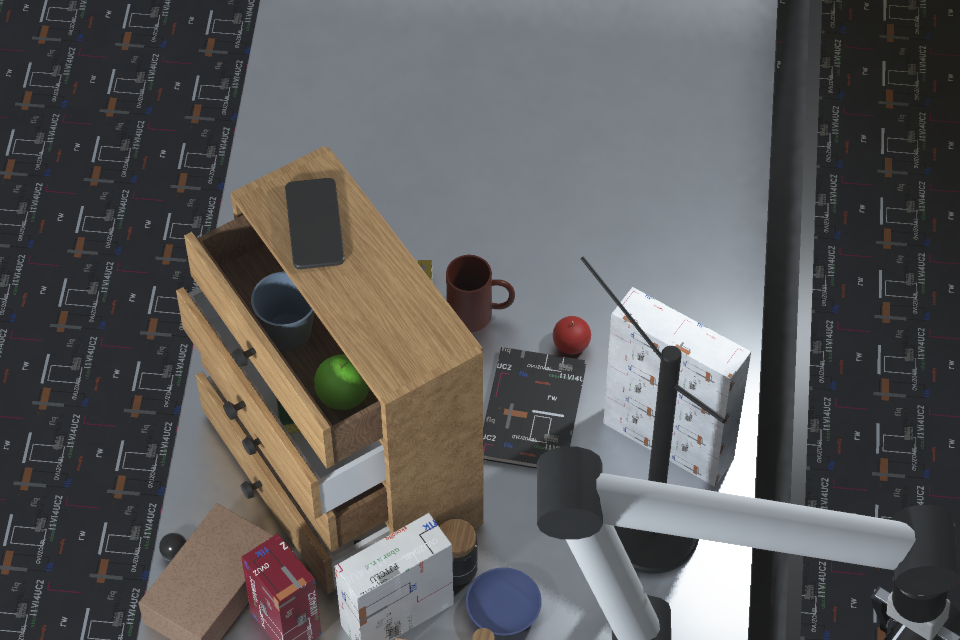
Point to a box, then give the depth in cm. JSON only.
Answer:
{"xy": [700, 375], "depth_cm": 362.2}

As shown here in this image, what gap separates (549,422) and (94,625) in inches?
47.23

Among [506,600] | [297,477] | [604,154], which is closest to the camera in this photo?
[297,477]

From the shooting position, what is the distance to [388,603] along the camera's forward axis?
11.802 ft

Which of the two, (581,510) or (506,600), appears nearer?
(581,510)

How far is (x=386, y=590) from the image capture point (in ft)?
11.686

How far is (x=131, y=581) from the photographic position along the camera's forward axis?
471.5 cm

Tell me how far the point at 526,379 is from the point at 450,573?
41.0 cm

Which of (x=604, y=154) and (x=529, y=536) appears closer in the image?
(x=529, y=536)

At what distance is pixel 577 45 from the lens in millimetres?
4311

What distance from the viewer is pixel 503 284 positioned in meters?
3.927

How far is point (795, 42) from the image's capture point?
169.92 inches

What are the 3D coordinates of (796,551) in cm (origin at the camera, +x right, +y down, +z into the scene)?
(39.8, 29.1, 318.8)

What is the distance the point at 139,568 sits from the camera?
473.0 cm

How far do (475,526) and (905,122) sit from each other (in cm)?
189.6

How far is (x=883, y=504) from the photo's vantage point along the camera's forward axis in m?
4.799

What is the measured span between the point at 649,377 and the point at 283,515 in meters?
0.575

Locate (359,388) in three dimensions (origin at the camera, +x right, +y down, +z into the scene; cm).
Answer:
(-16.4, 9.3, 344.5)
